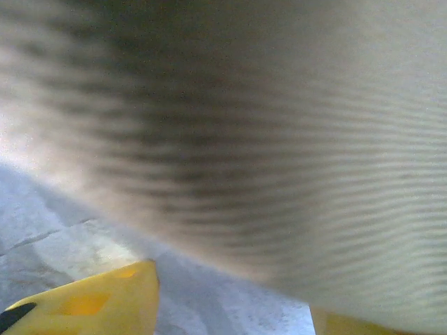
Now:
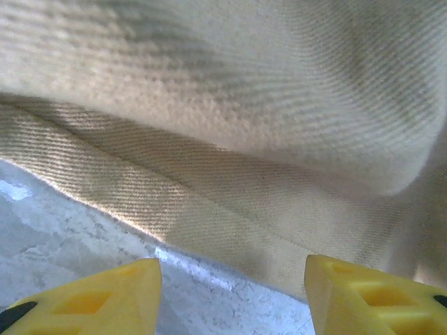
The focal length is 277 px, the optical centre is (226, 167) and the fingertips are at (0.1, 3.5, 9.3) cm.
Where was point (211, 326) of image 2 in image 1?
[255, 325]
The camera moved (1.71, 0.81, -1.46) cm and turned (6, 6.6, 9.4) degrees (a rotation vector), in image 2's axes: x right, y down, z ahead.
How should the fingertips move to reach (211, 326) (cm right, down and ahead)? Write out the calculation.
In image 1: (255, 325)
Lens distortion: small
With the camera's turn undone = (255, 325) rotated by (-6, -6.6, -9.4) degrees = (253, 359)
Disparity in x = 253 - 211 = 42 px
Pixels from centre = 253 - 226 = 27 px
Depth = (focal length · move right - pixels from centre · move ahead) / disparity = (277 · 1.71 - 27 · (-1.46)) / 42 = (473.67 - (-39.42)) / 42 = 513.09 / 42 = 12.2 cm
Right of the camera = (x - centre x) · depth / focal length = (211 - 226) · 12.2 / 277 = -0.7 cm
Down from the camera = (y - centre y) · depth / focal length = (326 - 167) · 12.2 / 277 = 7.0 cm
Offset = (right, down, depth) - fingertips = (-0.7, 7.0, 12.2) - (0.1, 3.5, 9.3) = (-0.8, 3.5, 2.9) cm
If I closed now, would that point be between the fingertips? no
